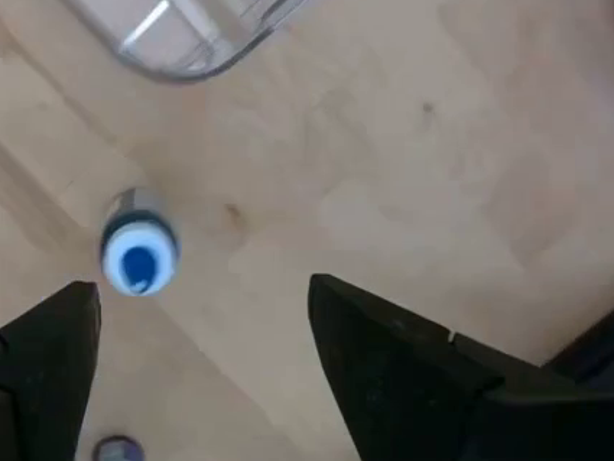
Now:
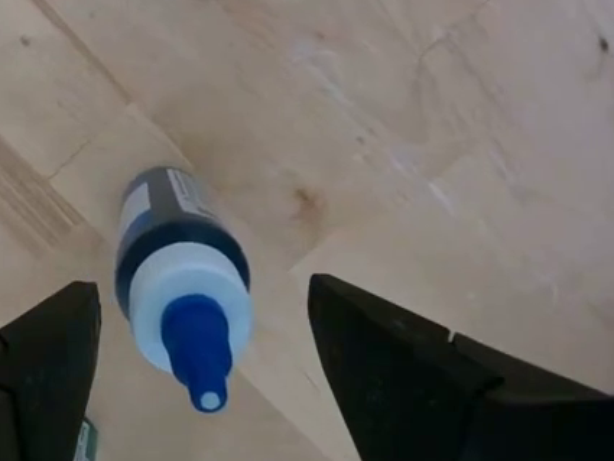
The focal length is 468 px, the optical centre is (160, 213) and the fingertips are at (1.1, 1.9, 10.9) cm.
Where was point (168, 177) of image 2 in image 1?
[136, 192]
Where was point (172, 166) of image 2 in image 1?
[141, 186]
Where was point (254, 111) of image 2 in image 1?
[197, 151]
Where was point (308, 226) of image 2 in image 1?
[237, 229]
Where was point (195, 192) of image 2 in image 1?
[156, 205]
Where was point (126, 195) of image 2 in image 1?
[109, 206]
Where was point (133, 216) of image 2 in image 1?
[113, 221]
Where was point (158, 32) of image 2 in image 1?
[130, 100]
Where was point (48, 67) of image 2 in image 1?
[56, 122]
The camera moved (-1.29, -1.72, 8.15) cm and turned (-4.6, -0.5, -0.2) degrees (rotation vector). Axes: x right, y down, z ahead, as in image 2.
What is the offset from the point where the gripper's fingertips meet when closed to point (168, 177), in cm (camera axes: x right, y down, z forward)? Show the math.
Same point in image 1: (136, 192)
Lens distortion: small
With the camera's turn undone = (136, 192) rotated by (4.6, 0.5, 0.2) degrees = (140, 154)
Disparity in x = 140 - 168 = -28 px
Pixels from centre = 140 - 160 = -20 px
Depth = (focal length × move right - pixels from centre × move ahead) / disparity = (468 × (-1.29) - (-20) × 8.15) / (-28) = (-603.72 - (-163)) / (-28) = -440.72 / (-28) = 15.7 cm
Right of the camera = (x - centre x) × depth / focal length = (168 - 160) × 15.7 / 468 = 0.3 cm
Down from the camera = (y - centre y) × depth / focal length = (177 - 213) × 15.7 / 468 = -1.2 cm
From the fingertips = (right, down, depth) - fingertips = (0.3, -1.2, 15.7) - (1.1, 1.9, 10.9) = (-0.8, -3.1, 4.8) cm
If I closed now, would that point be between the fingertips? no
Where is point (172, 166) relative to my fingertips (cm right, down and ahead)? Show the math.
Same point in image 1: (141, 186)
Lens distortion: small
With the camera's turn undone = (141, 186) rotated by (4.6, 0.5, 0.2) degrees = (145, 148)
Disparity in x = 145 - 172 = -27 px
Pixels from centre = 145 - 160 = -15 px
Depth = (focal length × move right - pixels from centre × move ahead) / disparity = (468 × (-1.29) - (-15) × 8.15) / (-27) = (-603.72 - (-122.25)) / (-27) = -481.47 / (-27) = 17.8 cm
Right of the camera = (x - centre x) × depth / focal length = (172 - 160) × 17.8 / 468 = 0.5 cm
Down from the camera = (y - centre y) × depth / focal length = (166 - 213) × 17.8 / 468 = -1.8 cm
From the fingertips = (right, down, depth) - fingertips = (0.5, -1.8, 17.8) - (1.1, 1.9, 10.9) = (-0.6, -3.7, 6.9) cm
If I closed now, would that point be between the fingertips? no
